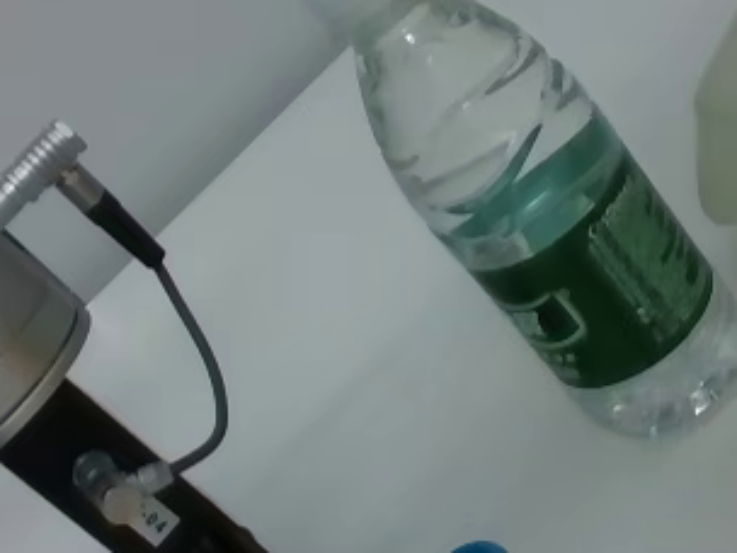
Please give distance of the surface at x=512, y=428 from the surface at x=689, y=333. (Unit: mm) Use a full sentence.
The surface at x=512, y=428 and the surface at x=689, y=333 are 93 millimeters apart.
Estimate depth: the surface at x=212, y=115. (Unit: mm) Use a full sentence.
Judging by eye, the surface at x=212, y=115 is 896 millimeters from the camera.
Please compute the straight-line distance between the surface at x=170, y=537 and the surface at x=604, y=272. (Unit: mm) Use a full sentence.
The direct distance between the surface at x=170, y=537 and the surface at x=604, y=272 works out to 140 millimeters.
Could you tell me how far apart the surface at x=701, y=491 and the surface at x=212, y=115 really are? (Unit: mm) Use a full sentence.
In the real scene, the surface at x=701, y=491 and the surface at x=212, y=115 are separated by 539 millimeters, point to point.
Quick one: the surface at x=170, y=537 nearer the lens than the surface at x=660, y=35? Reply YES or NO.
YES
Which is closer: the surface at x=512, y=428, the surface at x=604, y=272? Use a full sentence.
For the surface at x=512, y=428 versus the surface at x=604, y=272, closer to the camera is the surface at x=604, y=272.
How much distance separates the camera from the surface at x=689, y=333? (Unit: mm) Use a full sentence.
The camera sees the surface at x=689, y=333 at a depth of 428 millimeters.
